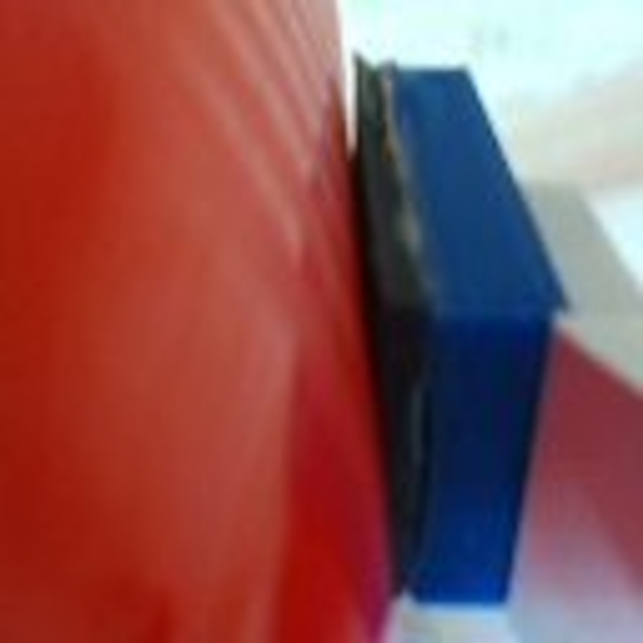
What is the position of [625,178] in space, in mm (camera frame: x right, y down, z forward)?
(108, -38, 223)

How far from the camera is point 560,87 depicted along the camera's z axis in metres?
0.205

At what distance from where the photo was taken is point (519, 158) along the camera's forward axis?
0.218m

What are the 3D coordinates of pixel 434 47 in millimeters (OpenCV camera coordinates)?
(36, -65, 198)

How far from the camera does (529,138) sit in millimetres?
214

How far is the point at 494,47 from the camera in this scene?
0.198 metres

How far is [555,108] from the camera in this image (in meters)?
0.209

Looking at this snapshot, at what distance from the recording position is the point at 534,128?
0.212 metres

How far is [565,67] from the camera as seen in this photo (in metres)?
0.202

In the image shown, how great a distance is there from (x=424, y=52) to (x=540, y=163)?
0.174 ft

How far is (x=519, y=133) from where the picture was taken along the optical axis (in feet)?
0.700

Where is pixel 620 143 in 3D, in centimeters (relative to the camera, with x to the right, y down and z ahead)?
(10.3, -4.6, 21.6)

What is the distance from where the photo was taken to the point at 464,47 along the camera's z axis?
198mm
